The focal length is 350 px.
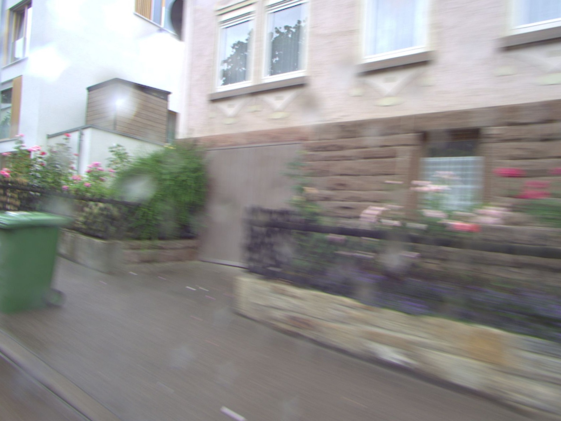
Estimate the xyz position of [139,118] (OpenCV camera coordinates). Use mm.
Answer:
(-5084, -3196, 12937)

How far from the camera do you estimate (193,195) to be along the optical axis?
7.01 m

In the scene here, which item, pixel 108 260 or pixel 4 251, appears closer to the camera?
pixel 4 251

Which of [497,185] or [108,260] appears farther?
[108,260]

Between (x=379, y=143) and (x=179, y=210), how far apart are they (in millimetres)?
4036

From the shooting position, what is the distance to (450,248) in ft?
9.90

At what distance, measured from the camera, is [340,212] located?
5592 millimetres

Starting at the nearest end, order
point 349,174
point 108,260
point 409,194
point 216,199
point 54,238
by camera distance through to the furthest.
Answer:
point 54,238, point 409,194, point 349,174, point 108,260, point 216,199

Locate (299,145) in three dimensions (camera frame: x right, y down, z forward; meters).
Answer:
(0.35, -1.09, 6.07)

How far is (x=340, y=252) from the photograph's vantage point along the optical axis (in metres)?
3.71

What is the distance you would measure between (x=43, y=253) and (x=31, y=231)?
0.27m

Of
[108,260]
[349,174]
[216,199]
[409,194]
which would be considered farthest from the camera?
[216,199]

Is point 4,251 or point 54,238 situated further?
point 54,238

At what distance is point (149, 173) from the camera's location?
686cm

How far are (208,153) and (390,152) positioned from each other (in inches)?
151

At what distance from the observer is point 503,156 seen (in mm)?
4371

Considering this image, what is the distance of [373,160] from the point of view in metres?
5.35

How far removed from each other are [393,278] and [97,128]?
33.8 ft

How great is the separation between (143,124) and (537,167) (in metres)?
12.4

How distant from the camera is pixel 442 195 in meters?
3.83

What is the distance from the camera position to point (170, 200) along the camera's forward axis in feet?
21.9

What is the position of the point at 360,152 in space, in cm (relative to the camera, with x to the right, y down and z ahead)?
(127, -88, 540)

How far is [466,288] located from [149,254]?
17.5 ft
